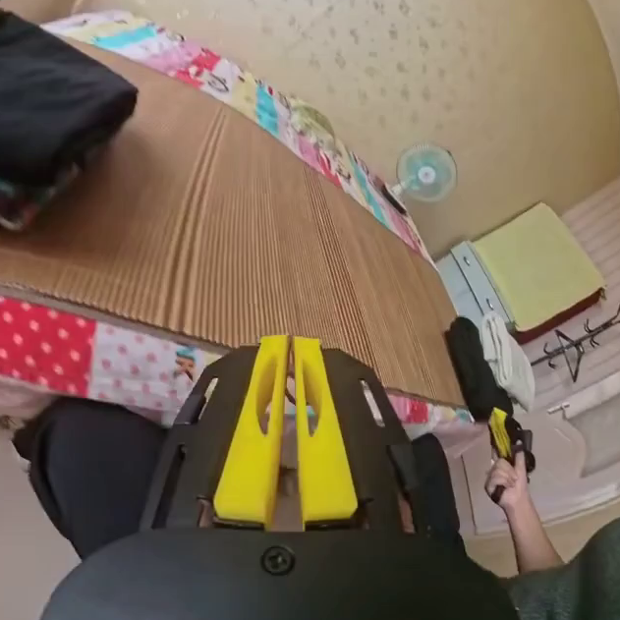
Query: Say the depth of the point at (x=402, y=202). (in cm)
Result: 175.3 cm.
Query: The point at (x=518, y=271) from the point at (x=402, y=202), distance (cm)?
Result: 133.5 cm.
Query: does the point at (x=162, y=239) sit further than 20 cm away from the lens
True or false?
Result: True.
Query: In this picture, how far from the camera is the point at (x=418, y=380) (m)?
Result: 0.677 m.
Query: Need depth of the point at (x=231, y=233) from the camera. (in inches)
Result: 17.5 in.
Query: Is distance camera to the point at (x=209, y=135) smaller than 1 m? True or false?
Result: True.
